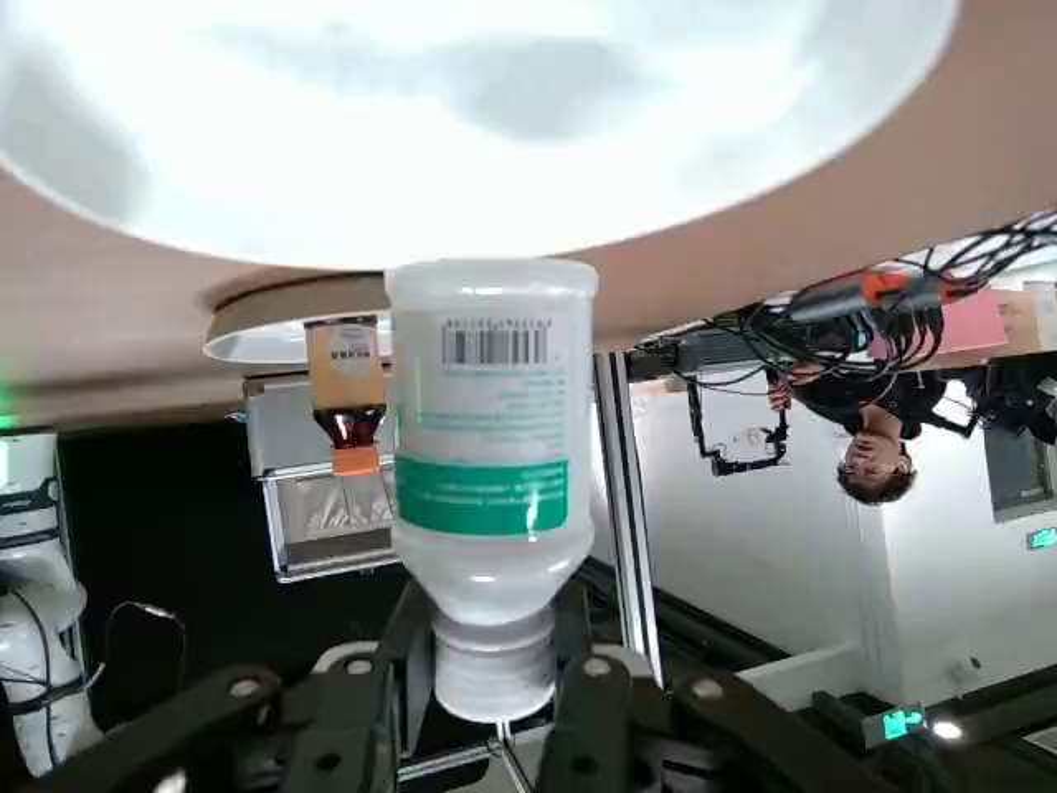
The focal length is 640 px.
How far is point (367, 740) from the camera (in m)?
0.085
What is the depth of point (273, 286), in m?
0.327
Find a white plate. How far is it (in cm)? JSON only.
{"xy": [479, 118], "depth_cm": 15.9}
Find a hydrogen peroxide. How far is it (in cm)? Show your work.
Pixel: (492, 448)
Opposite edges: (491, 260), (491, 722)
Span in pixels = 722 - 260 = 462 px
True span ≈ 9.9 cm
Depth = focal length × true span / span in pixels = 640 × 9.9 / 462 = 13.7 cm
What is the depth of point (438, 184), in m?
0.189
